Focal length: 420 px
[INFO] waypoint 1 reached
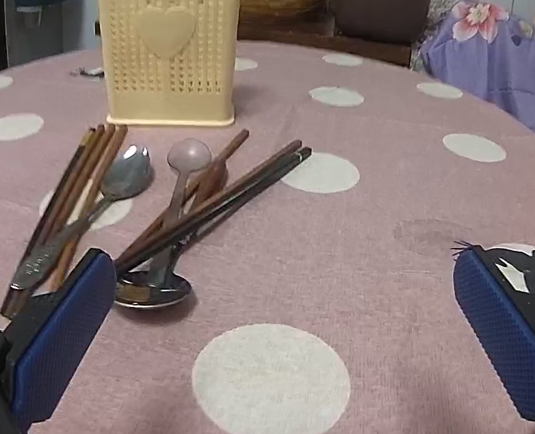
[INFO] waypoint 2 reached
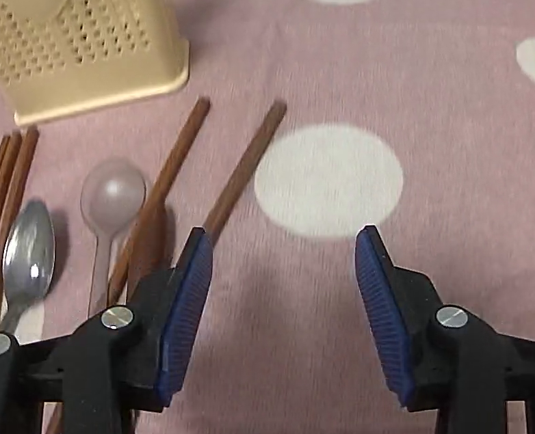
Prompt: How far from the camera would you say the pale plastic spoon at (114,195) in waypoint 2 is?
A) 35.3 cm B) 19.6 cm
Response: B

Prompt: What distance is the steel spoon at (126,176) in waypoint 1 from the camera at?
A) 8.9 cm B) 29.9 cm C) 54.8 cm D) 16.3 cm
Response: B

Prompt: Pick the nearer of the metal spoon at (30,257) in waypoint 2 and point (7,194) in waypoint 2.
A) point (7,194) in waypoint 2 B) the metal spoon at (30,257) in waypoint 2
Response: B

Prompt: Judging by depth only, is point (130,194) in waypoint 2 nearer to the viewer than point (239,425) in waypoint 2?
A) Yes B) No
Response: B

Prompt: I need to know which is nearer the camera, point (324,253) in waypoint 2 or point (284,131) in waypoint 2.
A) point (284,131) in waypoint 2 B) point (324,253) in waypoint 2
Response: B

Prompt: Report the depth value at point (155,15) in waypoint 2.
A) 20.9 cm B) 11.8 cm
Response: A

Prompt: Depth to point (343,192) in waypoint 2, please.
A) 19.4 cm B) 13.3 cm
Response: A

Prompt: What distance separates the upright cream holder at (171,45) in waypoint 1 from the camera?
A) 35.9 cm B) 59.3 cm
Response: A

